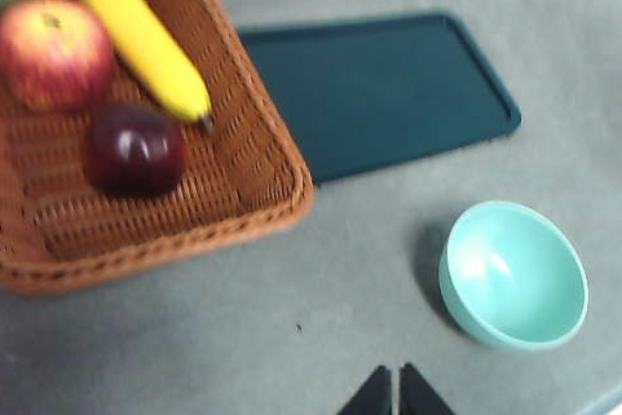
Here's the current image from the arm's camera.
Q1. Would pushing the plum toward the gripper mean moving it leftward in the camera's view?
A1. no

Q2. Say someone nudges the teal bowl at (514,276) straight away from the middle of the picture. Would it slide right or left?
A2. right

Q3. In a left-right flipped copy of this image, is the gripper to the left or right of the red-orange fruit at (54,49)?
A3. left

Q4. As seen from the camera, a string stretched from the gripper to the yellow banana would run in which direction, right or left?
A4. left

